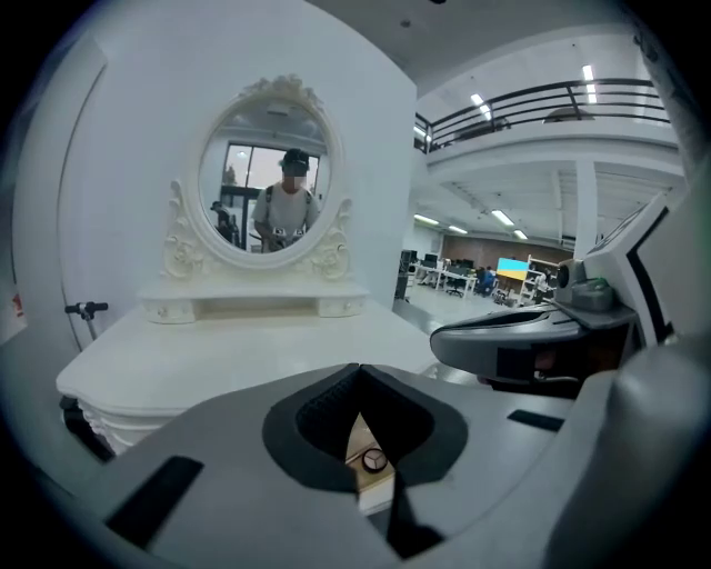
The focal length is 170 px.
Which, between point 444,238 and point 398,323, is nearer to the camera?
point 398,323

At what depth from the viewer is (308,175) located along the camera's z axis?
53.1 centimetres

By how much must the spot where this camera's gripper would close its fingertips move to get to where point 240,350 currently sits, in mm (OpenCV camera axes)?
(-273, 104, 207)

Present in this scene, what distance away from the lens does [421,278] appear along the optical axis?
17.226 feet

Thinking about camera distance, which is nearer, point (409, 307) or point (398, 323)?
point (398, 323)

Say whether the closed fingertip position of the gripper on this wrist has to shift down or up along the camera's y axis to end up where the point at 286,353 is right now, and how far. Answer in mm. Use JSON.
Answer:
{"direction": "down", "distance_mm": 111}

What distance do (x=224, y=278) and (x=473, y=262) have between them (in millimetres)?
5797

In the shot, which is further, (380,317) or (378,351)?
(380,317)

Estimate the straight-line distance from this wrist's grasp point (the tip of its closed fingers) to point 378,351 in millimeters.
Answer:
311

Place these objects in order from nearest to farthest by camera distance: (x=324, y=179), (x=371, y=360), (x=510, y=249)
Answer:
(x=371, y=360)
(x=324, y=179)
(x=510, y=249)

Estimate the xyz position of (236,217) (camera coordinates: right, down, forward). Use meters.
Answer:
(-0.407, -0.214, 0.466)

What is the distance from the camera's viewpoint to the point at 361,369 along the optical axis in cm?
10.1

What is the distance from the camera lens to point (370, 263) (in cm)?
74.2

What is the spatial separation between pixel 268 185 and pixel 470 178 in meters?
3.160

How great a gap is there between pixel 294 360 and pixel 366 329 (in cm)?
23.9

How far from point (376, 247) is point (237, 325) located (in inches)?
23.89

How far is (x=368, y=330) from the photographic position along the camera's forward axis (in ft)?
1.623

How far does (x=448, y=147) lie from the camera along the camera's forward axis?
2.012 meters

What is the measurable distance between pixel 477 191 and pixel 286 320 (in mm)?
4183

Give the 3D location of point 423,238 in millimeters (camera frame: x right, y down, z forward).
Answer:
(1906, -1238, 4546)

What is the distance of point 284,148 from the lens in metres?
0.472

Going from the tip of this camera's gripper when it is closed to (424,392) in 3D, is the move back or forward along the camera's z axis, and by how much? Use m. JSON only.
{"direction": "back", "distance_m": 0.048}

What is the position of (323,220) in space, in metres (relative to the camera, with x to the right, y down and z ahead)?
(-0.120, -0.215, 0.566)

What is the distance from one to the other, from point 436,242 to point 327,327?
507.3 centimetres

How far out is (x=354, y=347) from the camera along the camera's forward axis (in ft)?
1.319

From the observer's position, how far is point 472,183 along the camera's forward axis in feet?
8.388

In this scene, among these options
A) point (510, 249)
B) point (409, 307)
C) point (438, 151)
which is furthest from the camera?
point (510, 249)
